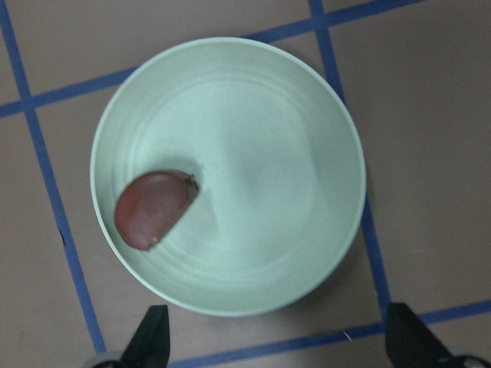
Prompt: What is the current distance between the fingertips and the plate at (231, 111) (cm)?
Response: 15.9 centimeters

